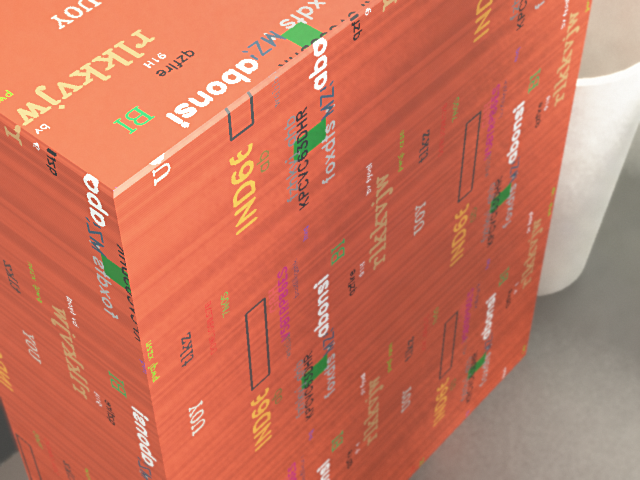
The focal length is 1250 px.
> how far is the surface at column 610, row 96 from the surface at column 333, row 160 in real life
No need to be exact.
about 6 inches
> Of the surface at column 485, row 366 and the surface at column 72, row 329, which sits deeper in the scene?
the surface at column 485, row 366
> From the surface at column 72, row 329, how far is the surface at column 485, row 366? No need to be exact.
about 7 inches
